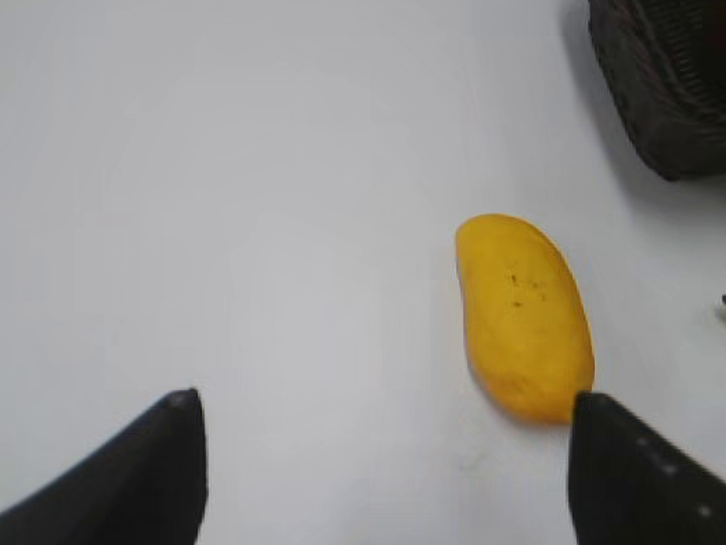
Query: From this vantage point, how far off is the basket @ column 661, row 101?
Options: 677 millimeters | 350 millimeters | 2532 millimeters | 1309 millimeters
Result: 350 millimeters
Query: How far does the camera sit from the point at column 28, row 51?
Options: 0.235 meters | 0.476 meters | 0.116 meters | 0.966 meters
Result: 0.476 meters
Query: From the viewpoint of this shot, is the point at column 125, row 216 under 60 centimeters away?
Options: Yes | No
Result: Yes
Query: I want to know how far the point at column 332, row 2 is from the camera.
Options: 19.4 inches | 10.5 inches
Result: 19.4 inches
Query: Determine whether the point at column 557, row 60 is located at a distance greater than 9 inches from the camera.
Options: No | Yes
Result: Yes
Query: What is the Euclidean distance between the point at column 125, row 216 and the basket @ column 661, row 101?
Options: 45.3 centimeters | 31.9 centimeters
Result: 31.9 centimeters
